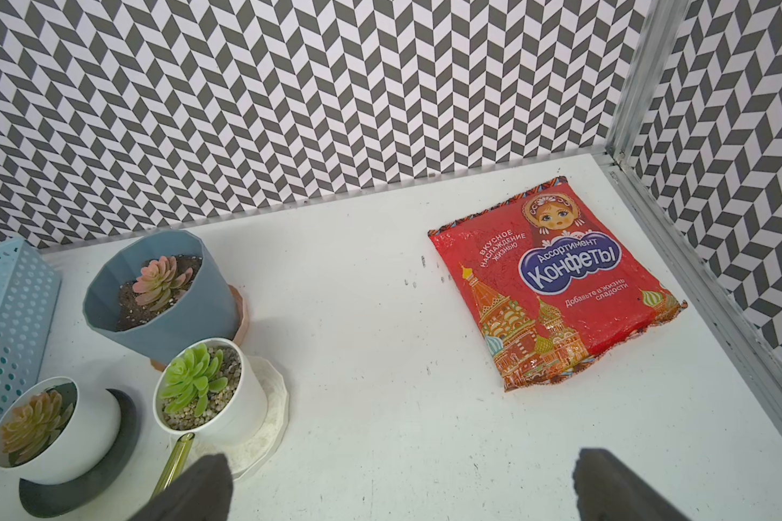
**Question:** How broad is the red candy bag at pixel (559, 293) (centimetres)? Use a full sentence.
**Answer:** Side to side, the width of the red candy bag at pixel (559, 293) is about 19.5 cm.

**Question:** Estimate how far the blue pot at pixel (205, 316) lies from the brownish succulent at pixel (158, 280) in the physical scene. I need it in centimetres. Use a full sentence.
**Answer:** Measured point to point, the brownish succulent at pixel (158, 280) and the blue pot at pixel (205, 316) are 6.5 cm apart.

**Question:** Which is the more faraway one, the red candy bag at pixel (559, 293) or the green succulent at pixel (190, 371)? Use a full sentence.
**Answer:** Of the red candy bag at pixel (559, 293) and the green succulent at pixel (190, 371), the more distant from the viewpoint is the red candy bag.

